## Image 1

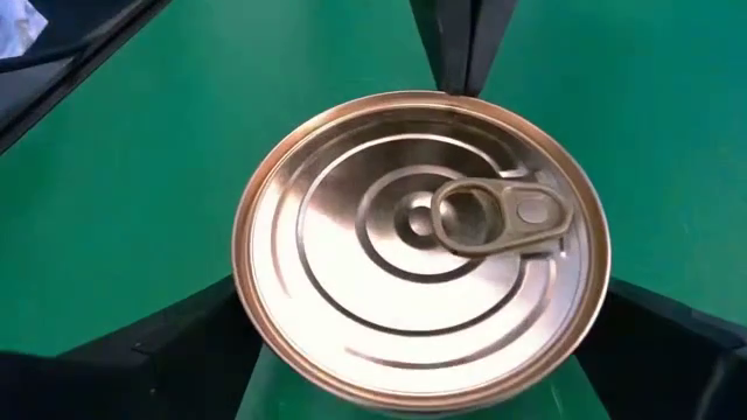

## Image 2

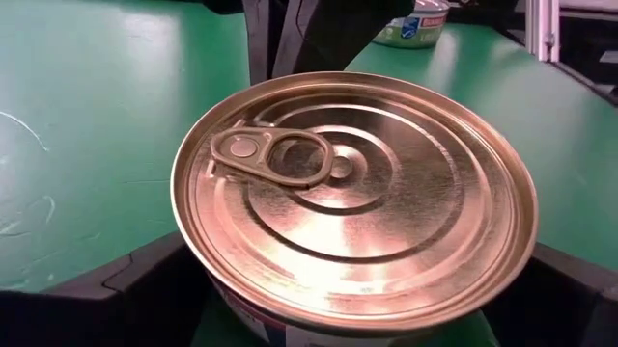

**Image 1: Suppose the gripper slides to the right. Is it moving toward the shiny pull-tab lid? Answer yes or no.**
Yes.

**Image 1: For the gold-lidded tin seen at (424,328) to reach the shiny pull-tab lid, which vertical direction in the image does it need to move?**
Up.

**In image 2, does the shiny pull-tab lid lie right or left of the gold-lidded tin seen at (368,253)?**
Left.

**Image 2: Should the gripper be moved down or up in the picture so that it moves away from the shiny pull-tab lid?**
Down.

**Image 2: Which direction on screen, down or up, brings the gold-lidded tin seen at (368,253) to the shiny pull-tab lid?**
Up.

